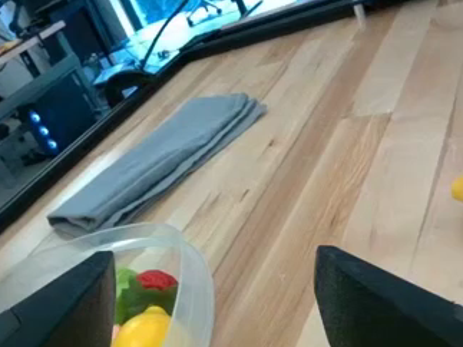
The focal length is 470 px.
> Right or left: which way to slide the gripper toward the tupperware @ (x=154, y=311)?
left
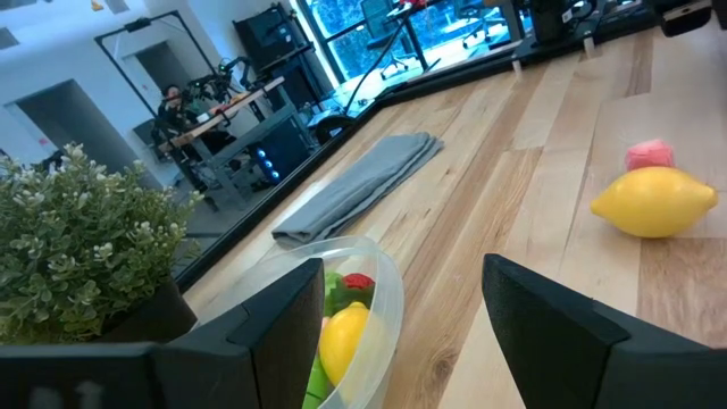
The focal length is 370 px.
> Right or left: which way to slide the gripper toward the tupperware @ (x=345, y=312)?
left
